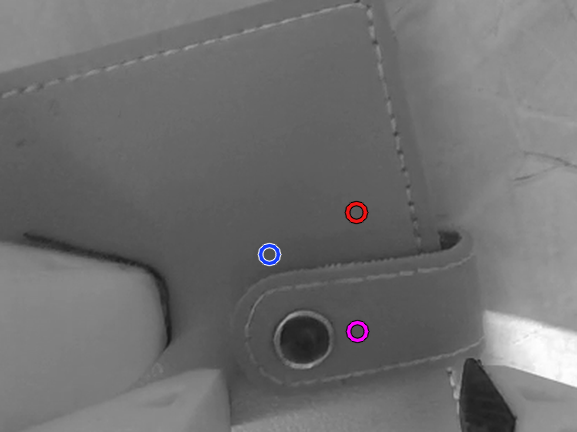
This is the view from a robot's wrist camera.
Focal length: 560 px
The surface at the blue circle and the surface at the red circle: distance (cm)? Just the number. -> 1.6
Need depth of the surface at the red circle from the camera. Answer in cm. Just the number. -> 8.9
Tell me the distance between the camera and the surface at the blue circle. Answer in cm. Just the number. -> 9.3
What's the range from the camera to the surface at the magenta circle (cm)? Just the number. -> 9.0
